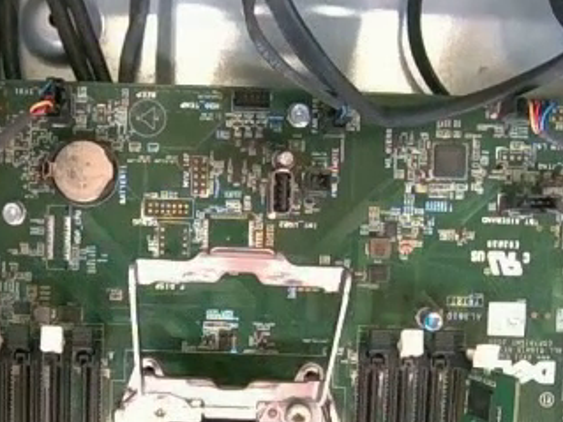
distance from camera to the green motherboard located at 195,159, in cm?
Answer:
About 23.7 cm from the camera.
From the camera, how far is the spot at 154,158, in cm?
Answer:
It's 23.6 cm away.
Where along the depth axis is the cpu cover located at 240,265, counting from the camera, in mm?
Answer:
The camera is 227 mm from the cpu cover located at 240,265.
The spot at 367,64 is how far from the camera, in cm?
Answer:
About 25.8 cm.
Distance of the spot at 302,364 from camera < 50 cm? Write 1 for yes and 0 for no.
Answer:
1
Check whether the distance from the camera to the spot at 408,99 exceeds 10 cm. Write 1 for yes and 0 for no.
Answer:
1
